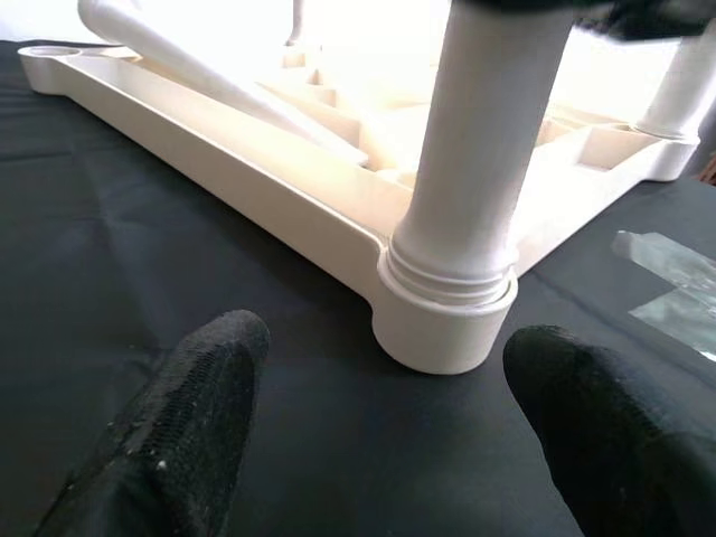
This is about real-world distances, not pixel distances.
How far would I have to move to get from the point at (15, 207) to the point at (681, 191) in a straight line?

My estimate is 0.50 m.

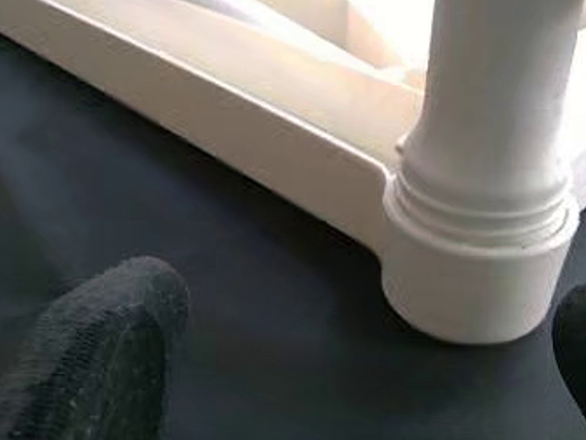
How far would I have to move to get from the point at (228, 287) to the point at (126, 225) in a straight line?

My estimate is 0.05 m.

